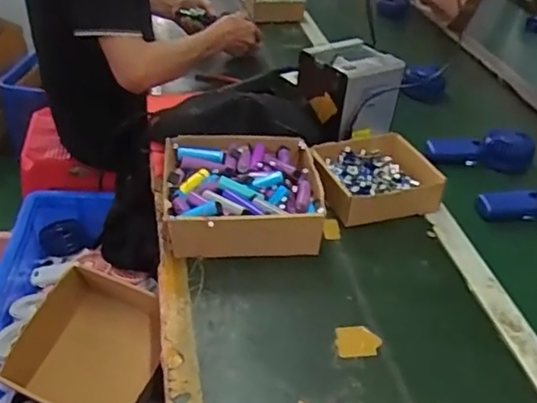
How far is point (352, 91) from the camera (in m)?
0.888
